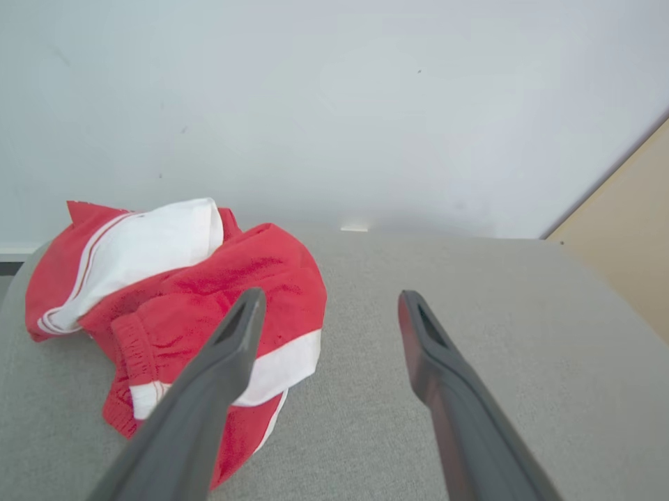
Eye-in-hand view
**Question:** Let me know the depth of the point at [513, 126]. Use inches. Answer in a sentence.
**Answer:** The point at [513, 126] sits 27.2 in from the camera.

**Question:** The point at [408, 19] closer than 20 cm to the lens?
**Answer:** no

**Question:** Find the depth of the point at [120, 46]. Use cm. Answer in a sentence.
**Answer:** The z-distance from the camera to the point at [120, 46] is 44.1 cm.

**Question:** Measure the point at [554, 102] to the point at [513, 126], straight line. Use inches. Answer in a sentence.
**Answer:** A string stretched from the point at [554, 102] to the point at [513, 126] would measure 3.4 in.

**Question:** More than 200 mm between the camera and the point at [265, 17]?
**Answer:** yes

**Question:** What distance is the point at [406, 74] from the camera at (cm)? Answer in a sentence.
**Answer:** Looking through the camera, the point at [406, 74] is about 56.7 cm away.

